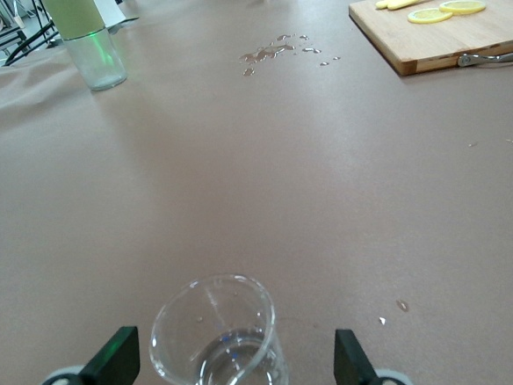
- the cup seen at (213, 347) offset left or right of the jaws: Left 1.5 cm
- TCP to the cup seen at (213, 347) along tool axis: 1.6 cm
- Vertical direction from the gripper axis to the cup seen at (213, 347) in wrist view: Down
